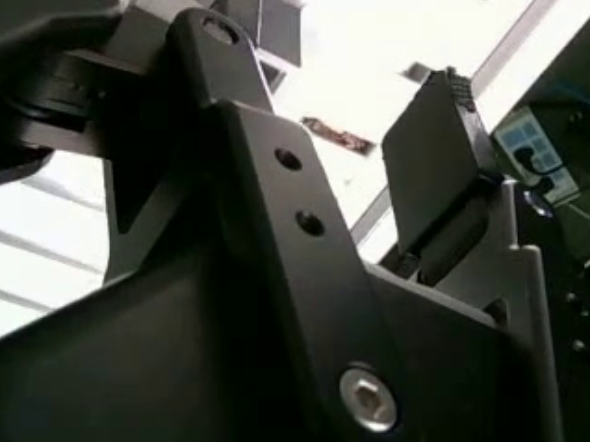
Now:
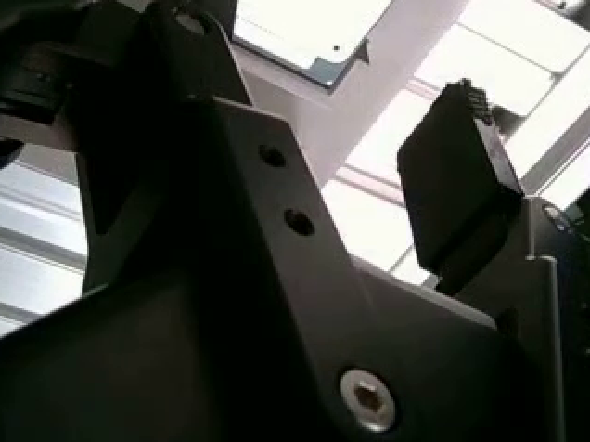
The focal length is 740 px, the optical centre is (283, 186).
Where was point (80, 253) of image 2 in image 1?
hidden
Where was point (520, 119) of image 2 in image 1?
out of view
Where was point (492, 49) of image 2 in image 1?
out of view
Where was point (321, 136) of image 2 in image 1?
out of view
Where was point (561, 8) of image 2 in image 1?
out of view
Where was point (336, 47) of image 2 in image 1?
out of view
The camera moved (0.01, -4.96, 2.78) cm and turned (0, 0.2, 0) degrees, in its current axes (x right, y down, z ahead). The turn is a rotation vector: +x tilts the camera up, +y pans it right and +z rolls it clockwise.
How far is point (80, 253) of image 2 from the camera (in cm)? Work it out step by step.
Match in image 1: hidden, so can't triangulate
Estimated depth ≈ 26.4 cm
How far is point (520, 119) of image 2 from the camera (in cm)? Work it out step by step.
Match in image 1: out of view, so can't triangulate
Estimated depth ≈ 22.5 cm
